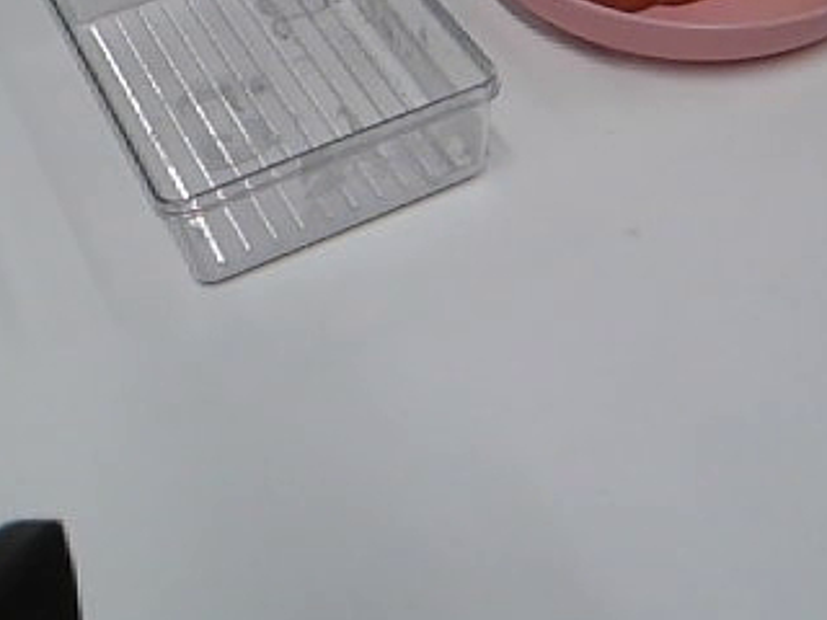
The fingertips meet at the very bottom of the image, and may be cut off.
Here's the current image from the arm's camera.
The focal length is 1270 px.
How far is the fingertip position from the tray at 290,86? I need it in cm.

Approximately 43.8 cm

